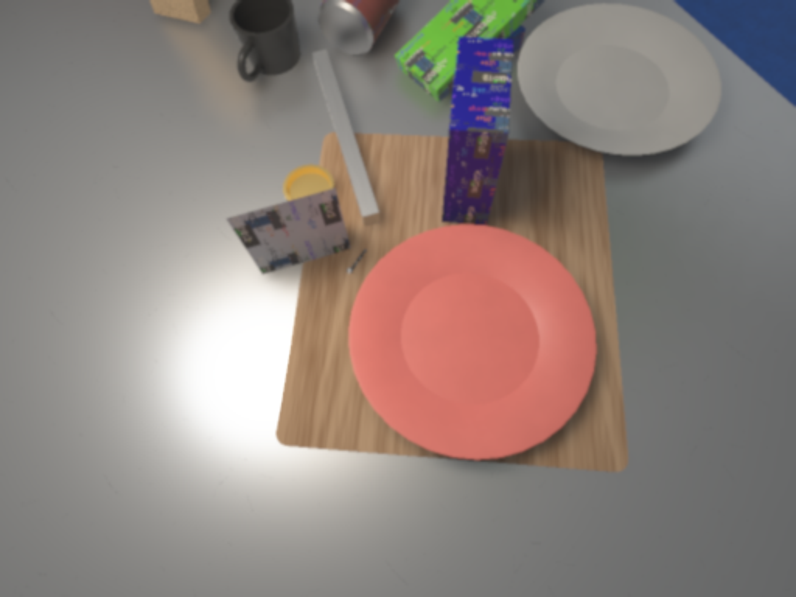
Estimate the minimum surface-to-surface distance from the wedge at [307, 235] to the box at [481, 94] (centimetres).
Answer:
10 centimetres
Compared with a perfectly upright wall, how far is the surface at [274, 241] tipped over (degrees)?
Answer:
0°
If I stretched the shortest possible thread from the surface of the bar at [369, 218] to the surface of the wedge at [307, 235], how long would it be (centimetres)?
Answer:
2 centimetres
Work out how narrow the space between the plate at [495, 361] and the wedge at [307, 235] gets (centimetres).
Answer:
4 centimetres
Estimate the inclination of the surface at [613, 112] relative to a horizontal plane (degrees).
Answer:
0°
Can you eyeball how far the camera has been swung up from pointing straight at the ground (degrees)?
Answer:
22°
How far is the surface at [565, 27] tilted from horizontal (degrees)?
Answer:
24°
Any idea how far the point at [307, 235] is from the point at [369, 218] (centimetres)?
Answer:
8 centimetres
